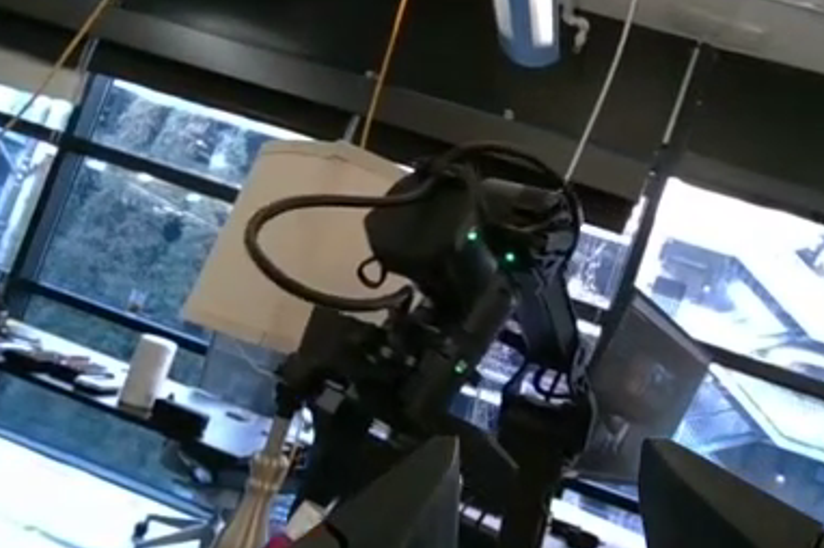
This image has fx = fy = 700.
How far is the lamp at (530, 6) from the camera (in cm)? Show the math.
True size ≈ 20.1 cm
Edges: (494, 10), (554, 5)
Apparent size = sqrt((554 - 494)^2 + (10 - 5)^2) = 60 px
Distance from the camera = focal length * true size / apparent size = 700 * 20.1 / 60 = 234.5 cm
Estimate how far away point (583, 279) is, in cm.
357.8
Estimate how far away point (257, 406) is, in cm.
328.7
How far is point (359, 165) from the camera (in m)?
0.661
